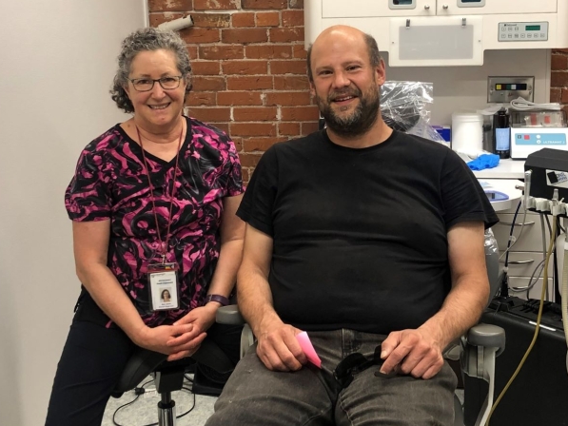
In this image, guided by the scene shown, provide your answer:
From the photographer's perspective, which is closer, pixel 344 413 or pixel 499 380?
pixel 344 413

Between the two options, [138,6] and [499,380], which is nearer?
[499,380]

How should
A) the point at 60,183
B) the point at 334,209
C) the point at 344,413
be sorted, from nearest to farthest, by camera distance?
the point at 344,413, the point at 334,209, the point at 60,183

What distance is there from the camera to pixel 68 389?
1.57 metres

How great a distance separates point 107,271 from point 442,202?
87 centimetres

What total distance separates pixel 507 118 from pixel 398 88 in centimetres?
57

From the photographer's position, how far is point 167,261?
1.70m

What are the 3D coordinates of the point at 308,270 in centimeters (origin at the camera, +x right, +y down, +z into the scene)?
(6, 14, 158)

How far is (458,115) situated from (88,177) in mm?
1690

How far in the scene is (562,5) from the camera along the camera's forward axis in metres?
2.55

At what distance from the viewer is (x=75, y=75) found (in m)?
2.39

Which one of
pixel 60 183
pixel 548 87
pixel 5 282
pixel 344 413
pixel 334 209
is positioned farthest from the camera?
pixel 548 87

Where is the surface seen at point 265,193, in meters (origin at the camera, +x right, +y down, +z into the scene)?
(-0.05, -0.05, 1.71)

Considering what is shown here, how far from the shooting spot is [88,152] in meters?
1.70

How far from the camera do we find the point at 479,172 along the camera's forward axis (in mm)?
2431

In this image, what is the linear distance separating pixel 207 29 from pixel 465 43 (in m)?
1.20

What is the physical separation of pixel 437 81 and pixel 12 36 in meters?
1.78

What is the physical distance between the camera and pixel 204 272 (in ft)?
5.77

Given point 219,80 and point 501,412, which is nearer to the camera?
point 501,412

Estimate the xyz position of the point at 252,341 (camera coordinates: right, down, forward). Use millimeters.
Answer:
(-75, 310, 1569)

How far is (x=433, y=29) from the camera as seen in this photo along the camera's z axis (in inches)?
104

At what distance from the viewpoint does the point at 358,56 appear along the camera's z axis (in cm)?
165

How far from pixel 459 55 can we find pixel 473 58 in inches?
2.3
